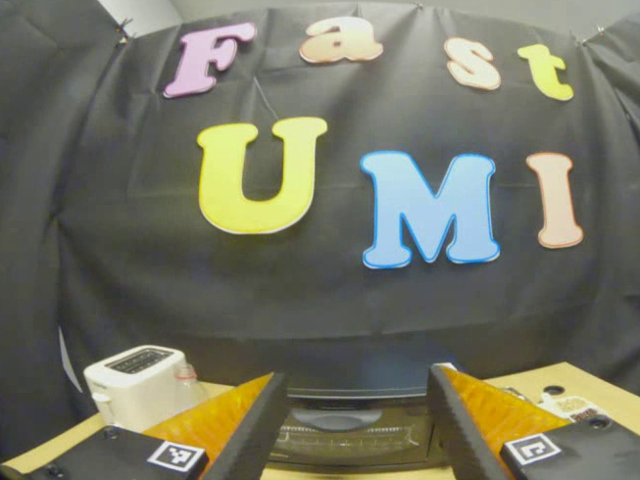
Going straight from the black electric oven @ <347, 436> to the white toaster @ <136, 380> covers 371 mm.
Taking depth into account, pixel <404, 205> and pixel <577, 161> are 679 mm apart.
When the white toaster @ <136, 380> and the black electric oven @ <347, 436> are compared by distance to the camera, the closer is the black electric oven.
The camera sees pixel <512, 252> at a depth of 749 mm.
Seen from the camera, pixel <401, 326> lies at a depth of 751 mm.
